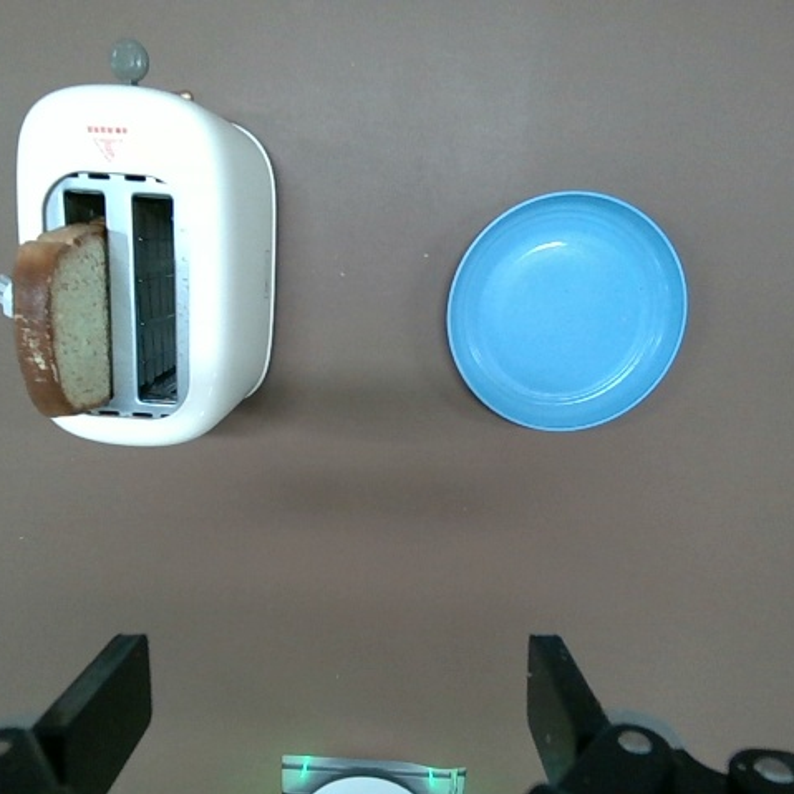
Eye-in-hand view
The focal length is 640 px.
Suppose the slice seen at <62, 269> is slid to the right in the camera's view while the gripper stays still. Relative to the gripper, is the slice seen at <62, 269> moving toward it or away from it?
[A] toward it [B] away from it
[A]
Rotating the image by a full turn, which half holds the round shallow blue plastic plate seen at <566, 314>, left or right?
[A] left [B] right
[B]
